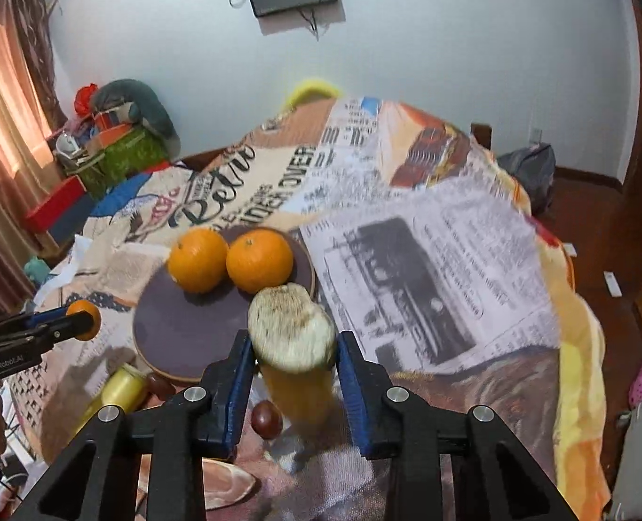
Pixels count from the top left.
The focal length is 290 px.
Which one is deeper in the image, the dark red grape @ x=267, y=418 or the plate @ x=188, y=334? Tell me briefly. the plate
Which one is deeper in the image, the surface at x=155, y=107 or the mandarin @ x=95, y=322? Tell me briefly. the surface at x=155, y=107
Which one is deeper in the image, the surface at x=61, y=198 or the surface at x=314, y=216? Tell me briefly. the surface at x=61, y=198
